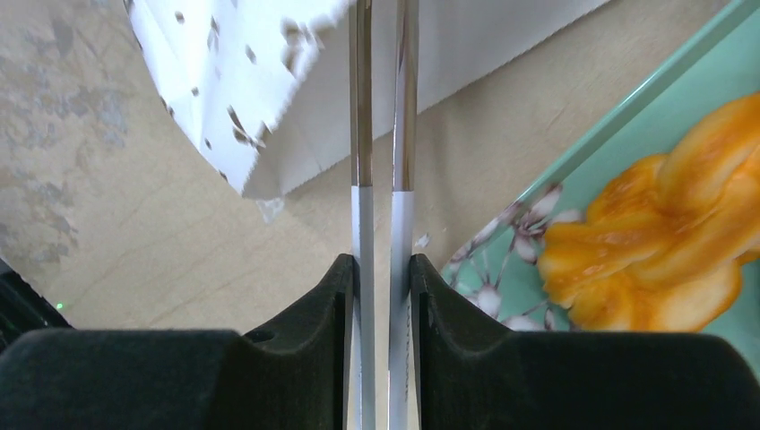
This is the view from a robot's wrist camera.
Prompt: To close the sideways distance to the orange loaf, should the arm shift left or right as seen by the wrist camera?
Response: right

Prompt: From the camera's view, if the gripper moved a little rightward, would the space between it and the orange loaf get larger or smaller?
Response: smaller

